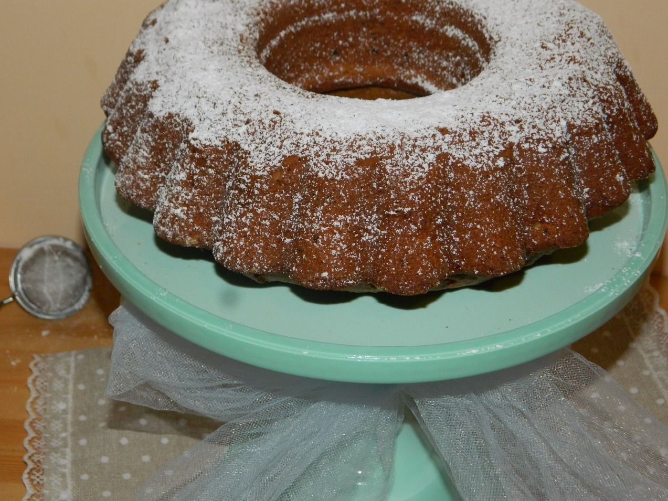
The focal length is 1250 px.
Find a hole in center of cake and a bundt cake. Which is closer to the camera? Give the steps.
Hole in center of cake: pixel (369, 40), depth ≈ 62.3 cm
Bundt cake: pixel (378, 162), depth ≈ 51.0 cm
Comparison: 51.0 < 62.3
Answer: bundt cake
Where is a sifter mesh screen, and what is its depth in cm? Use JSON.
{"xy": [51, 277], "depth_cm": 74.9}
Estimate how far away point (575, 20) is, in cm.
55.9
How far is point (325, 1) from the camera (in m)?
0.606
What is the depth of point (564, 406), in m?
0.567
